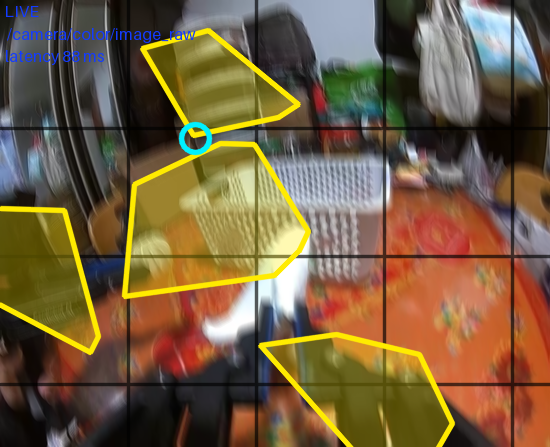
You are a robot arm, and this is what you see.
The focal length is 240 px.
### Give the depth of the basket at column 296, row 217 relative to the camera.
27.3cm

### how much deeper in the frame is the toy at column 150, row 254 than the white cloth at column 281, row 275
5.2cm

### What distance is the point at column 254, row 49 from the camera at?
92.9cm

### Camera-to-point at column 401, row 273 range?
30.7cm

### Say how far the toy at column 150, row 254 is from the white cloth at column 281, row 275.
12.7cm

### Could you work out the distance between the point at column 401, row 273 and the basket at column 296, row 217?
18.0cm

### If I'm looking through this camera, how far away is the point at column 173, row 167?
60.7cm

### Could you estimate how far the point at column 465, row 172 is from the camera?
64.9cm

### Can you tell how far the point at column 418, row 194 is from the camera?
51.9cm

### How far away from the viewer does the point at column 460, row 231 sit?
36.0cm

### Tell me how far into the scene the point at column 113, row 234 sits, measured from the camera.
64.9cm

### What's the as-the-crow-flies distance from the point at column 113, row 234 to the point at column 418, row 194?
89.8cm

